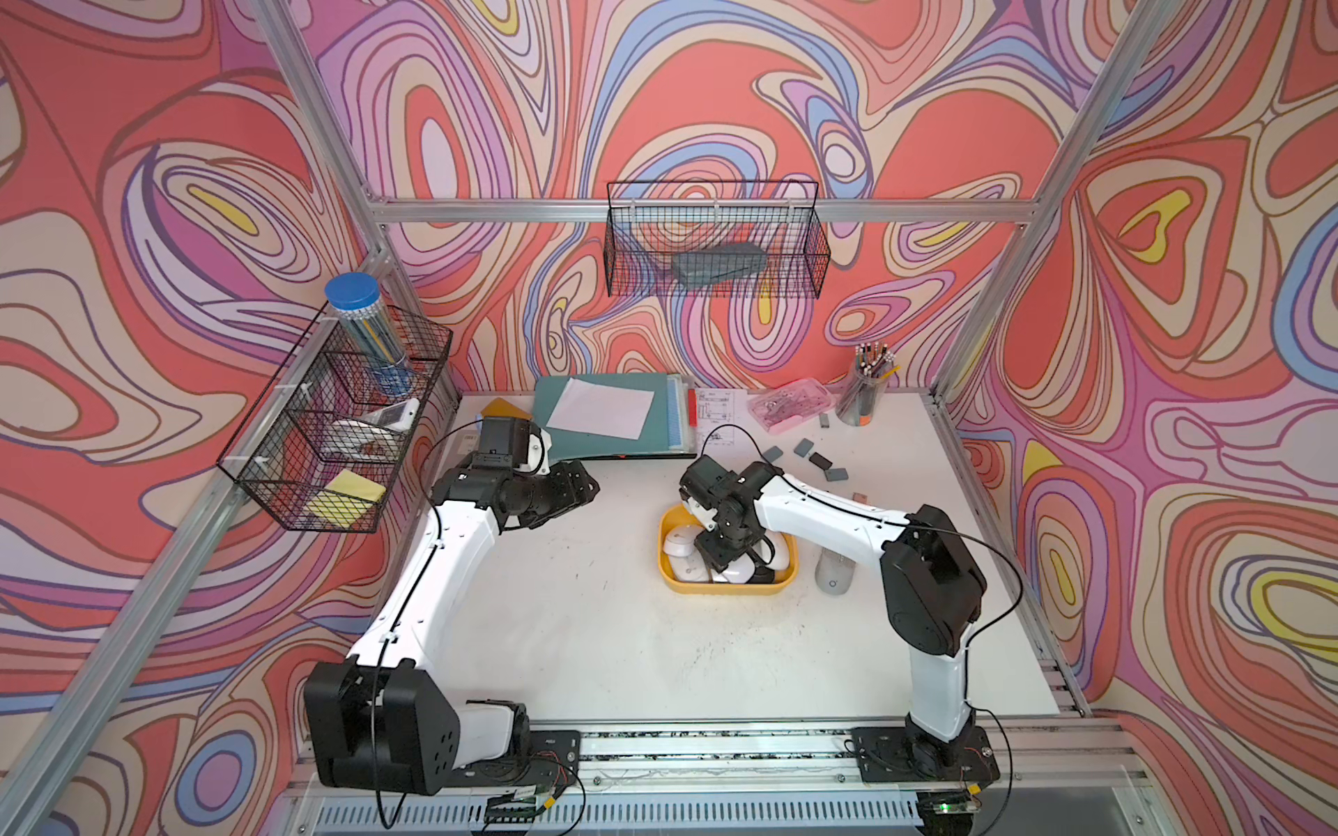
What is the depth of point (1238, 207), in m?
0.601
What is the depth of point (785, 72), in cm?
78.3
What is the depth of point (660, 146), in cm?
85.9
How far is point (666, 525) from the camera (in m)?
0.941
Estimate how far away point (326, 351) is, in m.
0.765
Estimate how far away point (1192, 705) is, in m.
0.663
